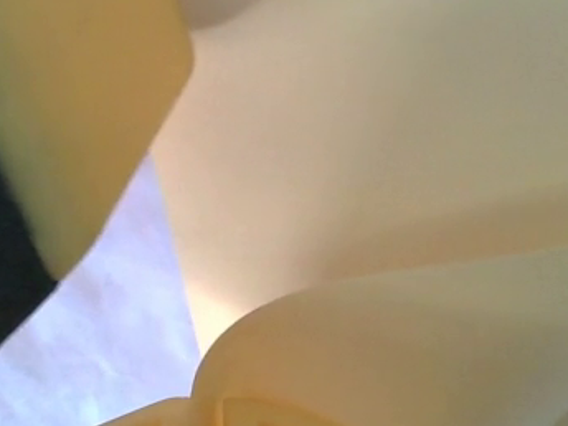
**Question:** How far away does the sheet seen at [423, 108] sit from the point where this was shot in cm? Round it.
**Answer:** 8 centimeters

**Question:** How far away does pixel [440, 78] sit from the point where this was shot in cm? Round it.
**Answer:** 8 centimeters

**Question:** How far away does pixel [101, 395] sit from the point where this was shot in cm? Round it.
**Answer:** 16 centimeters

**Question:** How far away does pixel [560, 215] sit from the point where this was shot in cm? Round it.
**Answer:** 7 centimeters

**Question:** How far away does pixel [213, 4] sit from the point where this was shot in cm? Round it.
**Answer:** 9 centimeters

